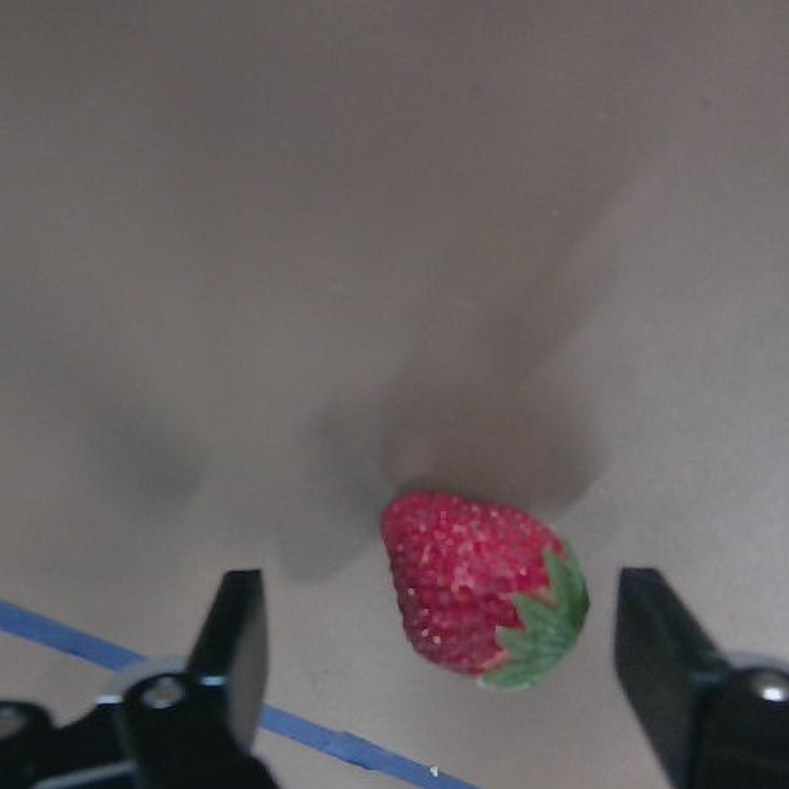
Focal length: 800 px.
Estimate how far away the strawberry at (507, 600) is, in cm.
14.3
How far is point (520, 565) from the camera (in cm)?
13.8
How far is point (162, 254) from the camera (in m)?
0.124
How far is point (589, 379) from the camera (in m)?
0.136
